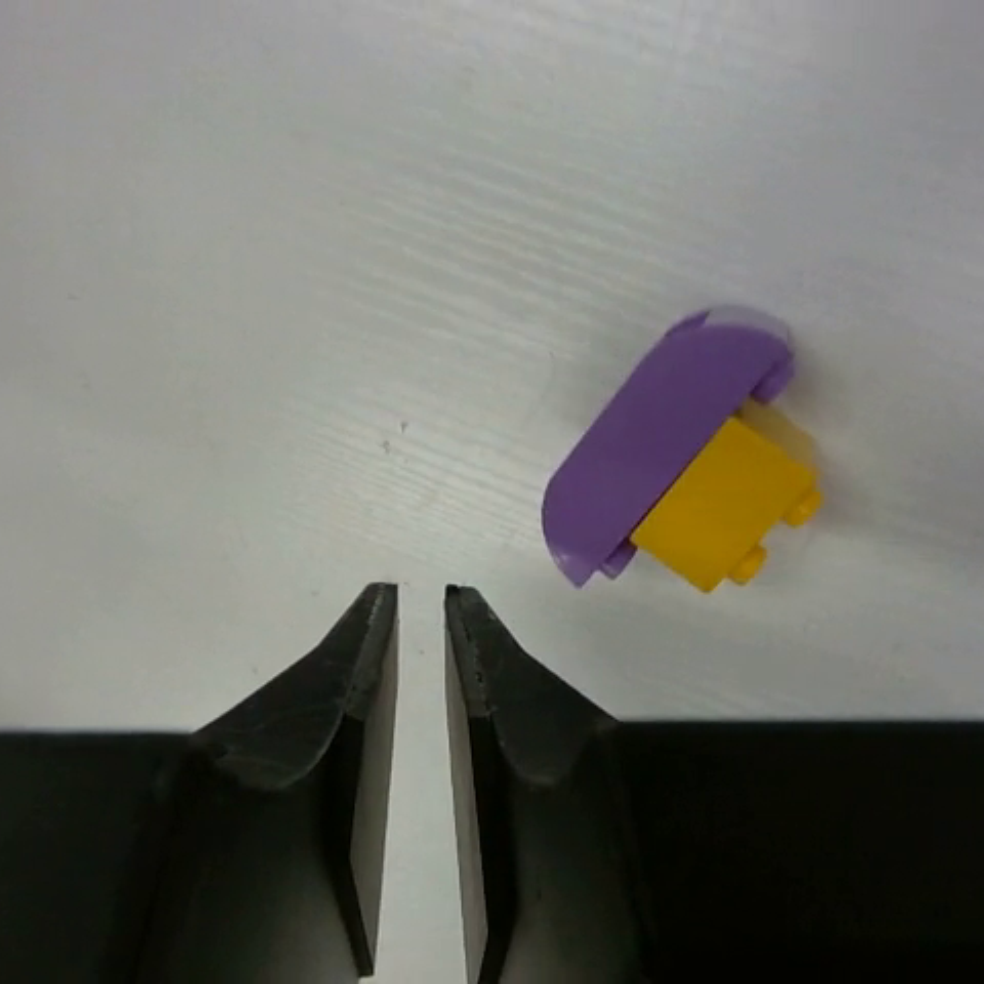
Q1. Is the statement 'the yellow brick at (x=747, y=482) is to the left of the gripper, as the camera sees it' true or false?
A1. false

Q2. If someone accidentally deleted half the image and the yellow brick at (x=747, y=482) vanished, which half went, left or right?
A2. right

